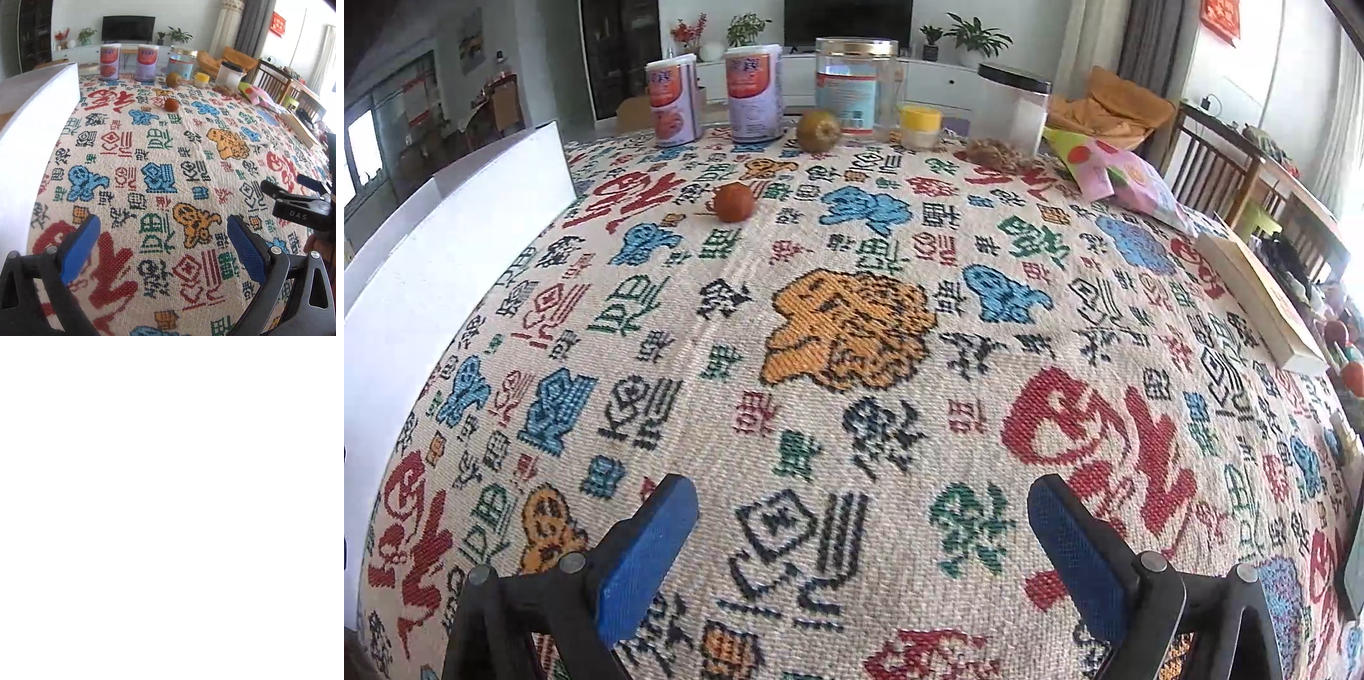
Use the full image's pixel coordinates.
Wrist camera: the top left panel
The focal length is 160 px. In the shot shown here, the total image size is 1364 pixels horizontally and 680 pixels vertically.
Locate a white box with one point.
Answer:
[10, 145]

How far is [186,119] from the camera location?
0.324m

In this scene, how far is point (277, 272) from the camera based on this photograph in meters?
0.048

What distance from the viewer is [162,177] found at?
217mm

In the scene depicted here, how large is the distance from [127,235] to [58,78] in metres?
0.264

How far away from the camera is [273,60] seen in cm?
161.4

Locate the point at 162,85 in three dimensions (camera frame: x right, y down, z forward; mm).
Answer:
(-15, -255, 445)

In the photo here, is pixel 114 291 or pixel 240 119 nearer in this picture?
pixel 114 291

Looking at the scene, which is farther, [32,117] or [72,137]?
[72,137]

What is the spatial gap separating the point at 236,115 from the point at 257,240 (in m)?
0.405

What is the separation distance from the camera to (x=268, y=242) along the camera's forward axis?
0.174m

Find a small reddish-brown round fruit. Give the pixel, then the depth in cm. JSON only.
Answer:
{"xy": [171, 105], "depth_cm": 32.5}

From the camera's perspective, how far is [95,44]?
1.899 meters

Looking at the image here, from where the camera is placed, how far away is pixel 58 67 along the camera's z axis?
230 mm

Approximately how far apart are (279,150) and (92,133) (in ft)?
1.368

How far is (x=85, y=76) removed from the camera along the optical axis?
0.441 meters

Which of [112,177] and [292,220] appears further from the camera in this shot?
[112,177]

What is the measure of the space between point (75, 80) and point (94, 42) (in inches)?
107.50

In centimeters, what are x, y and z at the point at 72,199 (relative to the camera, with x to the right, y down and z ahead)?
(-11.8, 3.8, 16.9)

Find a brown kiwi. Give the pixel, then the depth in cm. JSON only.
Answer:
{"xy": [174, 79], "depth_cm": 42.0}
